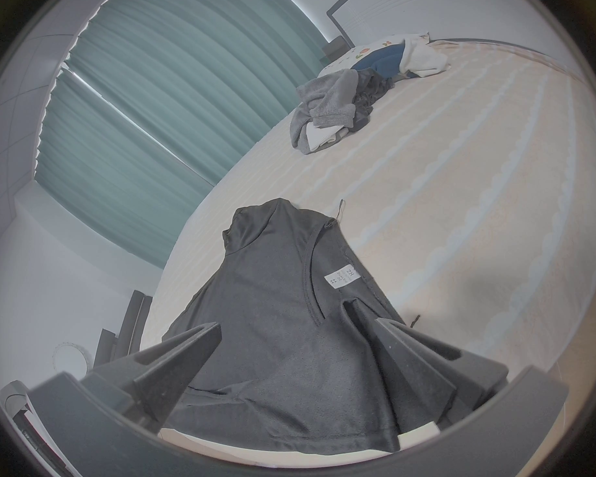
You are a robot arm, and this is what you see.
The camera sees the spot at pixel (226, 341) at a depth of 8.9 inches.
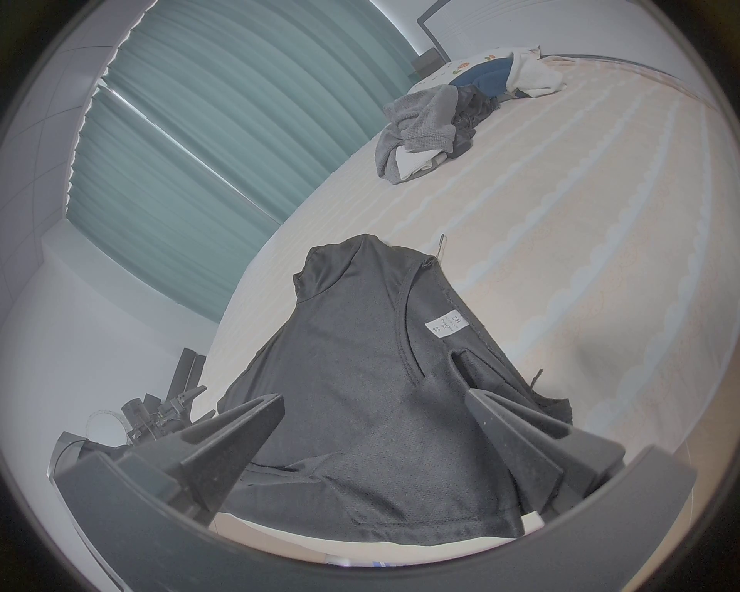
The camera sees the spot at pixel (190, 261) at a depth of 62.5 inches.
